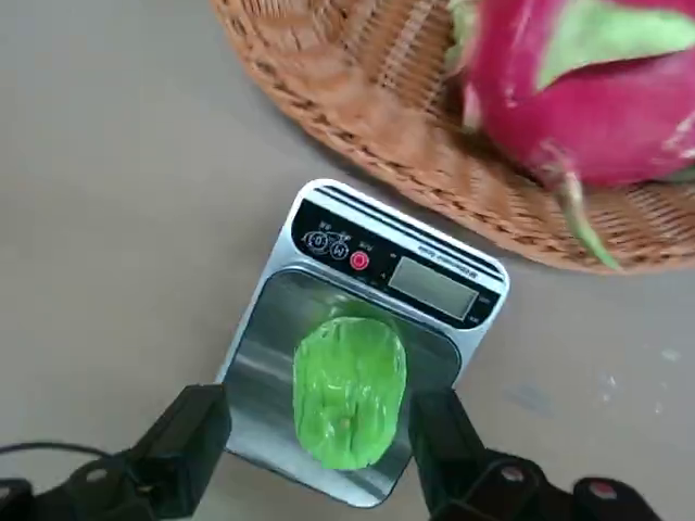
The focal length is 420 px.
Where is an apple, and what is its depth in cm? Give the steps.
Pixel: (350, 392)
Edges: (349, 317), (349, 470)
Span in pixels = 470 - 317 = 153 px
True span ~ 7.8 cm
Depth = focal length * true span / span in pixels = 420 * 7.8 / 153 = 21.4 cm
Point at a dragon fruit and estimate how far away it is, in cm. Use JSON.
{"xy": [586, 88], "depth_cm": 15.1}
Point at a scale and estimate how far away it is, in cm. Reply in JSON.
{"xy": [327, 232], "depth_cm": 26.5}
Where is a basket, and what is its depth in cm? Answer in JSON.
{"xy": [358, 121], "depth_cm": 21.4}
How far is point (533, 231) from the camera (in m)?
0.21
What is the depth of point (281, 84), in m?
0.21
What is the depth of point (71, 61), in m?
0.27
